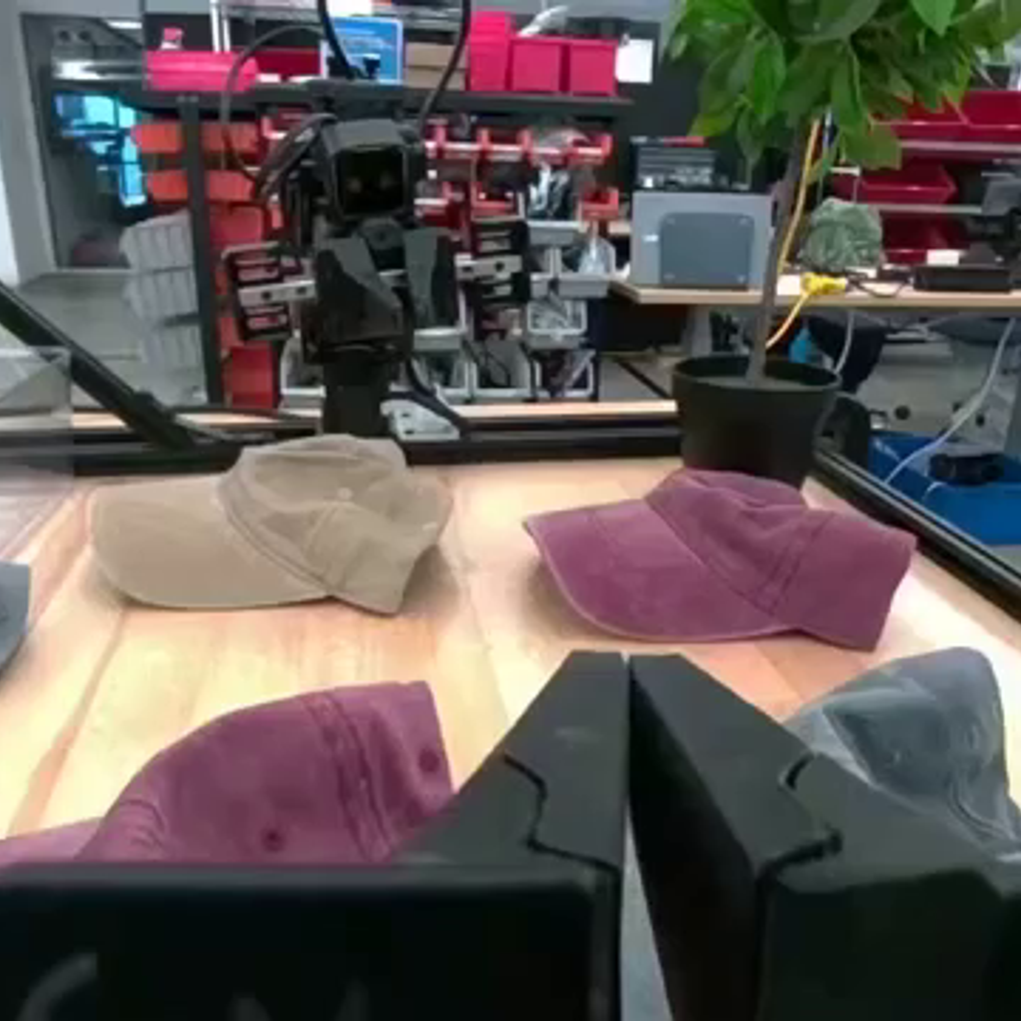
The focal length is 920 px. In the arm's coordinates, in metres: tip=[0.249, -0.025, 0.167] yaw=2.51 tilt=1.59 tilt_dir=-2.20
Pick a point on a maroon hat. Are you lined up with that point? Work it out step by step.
Maroon hat: pixel (713, 562)
Going straight down, the gripper lands: below the picture
Offset right in the picture ≈ 0.087 m
Offset up in the picture ≈ 0.356 m
Picture right, in the arm's axes = (cos(yaw), sin(yaw)) = (cos(2.51), sin(2.51)) = (-0.807, 0.590)
Picture up, in the arm's axes = (-sin(yaw), cos(yaw)) = (-0.590, -0.807)
Move = offset right × picture right + offset up × picture up = 0.087 × (-0.807, 0.590) + 0.356 × (-0.590, -0.807) = (-0.280, -0.236) m
New position = tip + move = (0.249, -0.025) + (-0.280, -0.236) = (-0.031, -0.261) m
Distance to move = √((-0.280)² + (-0.236)²) = 0.366 m
Lined up (within 0.02 m)? 0.366 ≥ 0.02, so no
